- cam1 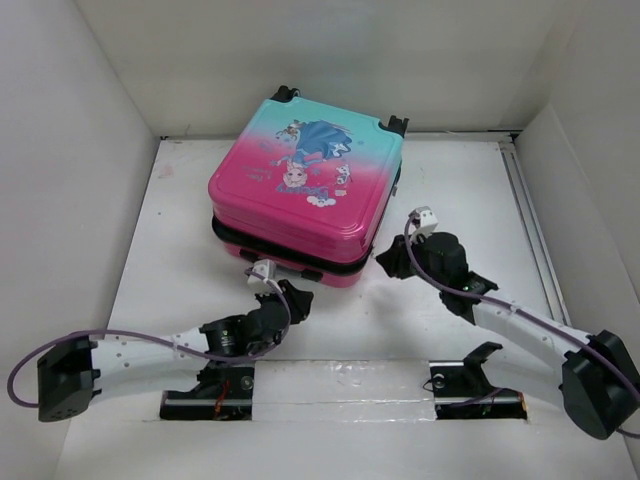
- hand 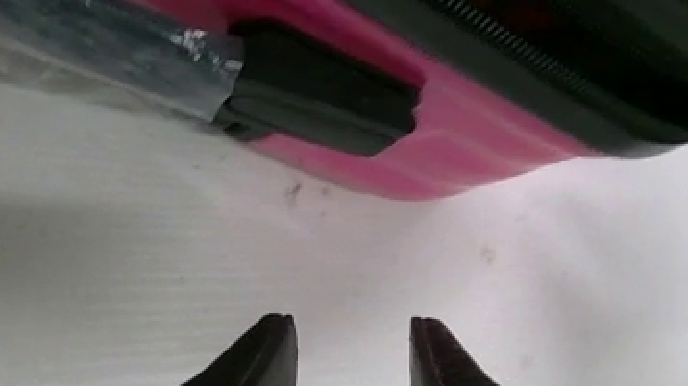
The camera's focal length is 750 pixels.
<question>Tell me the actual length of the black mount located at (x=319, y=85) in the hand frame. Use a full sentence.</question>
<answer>End to end, the black mount located at (x=319, y=85) in the hand frame spans about 3.9 centimetres.</answer>
